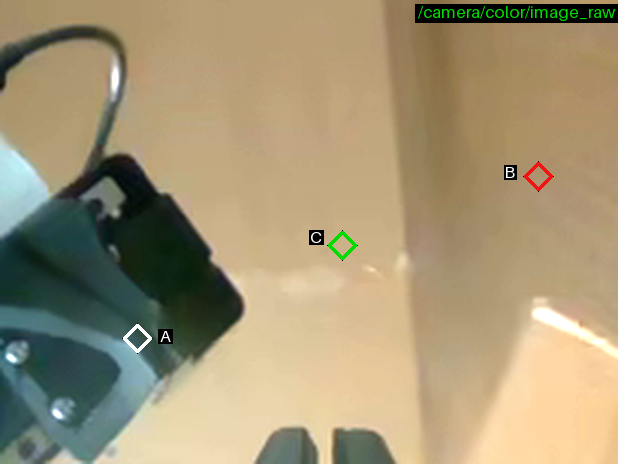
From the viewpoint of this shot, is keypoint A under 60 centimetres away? Yes.
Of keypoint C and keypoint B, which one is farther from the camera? Keypoint C.
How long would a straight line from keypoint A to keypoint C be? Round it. ~75 centimetres.
